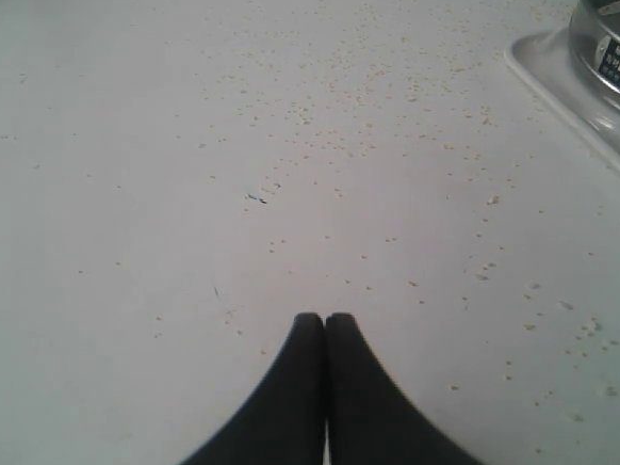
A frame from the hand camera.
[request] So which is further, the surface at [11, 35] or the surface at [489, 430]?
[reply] The surface at [11, 35]
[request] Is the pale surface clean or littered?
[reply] It is littered with small crumbs and specks.
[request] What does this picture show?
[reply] It shows a pale, flat surface scattered with small brown crumbs, with dark gripper fingers at the bottom and part of a round metallic object on a light base in the top right corner.
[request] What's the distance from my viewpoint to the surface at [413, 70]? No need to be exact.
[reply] Around 402 mm
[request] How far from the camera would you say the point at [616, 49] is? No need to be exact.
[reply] Around 319 mm
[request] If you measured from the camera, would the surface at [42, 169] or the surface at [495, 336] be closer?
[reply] The surface at [495, 336]
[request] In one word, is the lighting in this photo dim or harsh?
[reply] Dim
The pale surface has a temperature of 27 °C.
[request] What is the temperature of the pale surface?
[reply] The pale surface is at 27 °C.
